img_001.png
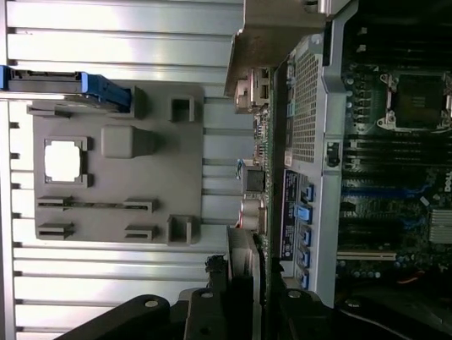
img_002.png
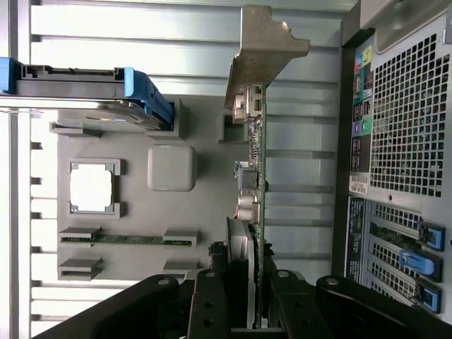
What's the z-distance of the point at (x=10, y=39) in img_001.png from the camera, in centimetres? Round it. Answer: 42 cm, roughly.
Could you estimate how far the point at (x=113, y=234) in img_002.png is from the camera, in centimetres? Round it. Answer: It's about 31 cm away.
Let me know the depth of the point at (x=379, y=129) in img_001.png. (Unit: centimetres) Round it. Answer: It's about 42 cm away.
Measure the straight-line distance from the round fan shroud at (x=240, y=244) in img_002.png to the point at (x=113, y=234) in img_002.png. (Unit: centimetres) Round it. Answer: It's about 23 cm.
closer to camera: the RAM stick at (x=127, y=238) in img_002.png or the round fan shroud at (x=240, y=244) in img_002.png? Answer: The round fan shroud sits closer.
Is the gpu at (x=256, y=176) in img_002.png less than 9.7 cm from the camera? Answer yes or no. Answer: No
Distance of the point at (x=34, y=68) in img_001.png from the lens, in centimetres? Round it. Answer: 43 cm.
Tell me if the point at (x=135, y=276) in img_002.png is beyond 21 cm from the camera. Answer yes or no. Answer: Yes
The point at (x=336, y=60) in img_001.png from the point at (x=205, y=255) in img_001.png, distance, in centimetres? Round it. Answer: About 29 cm apart.
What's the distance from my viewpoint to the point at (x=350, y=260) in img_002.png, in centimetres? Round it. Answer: It's roughly 31 cm from the lens.
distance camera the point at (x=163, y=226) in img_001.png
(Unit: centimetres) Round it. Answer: 44 cm.
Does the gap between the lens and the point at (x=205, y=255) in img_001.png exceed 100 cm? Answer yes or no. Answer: No
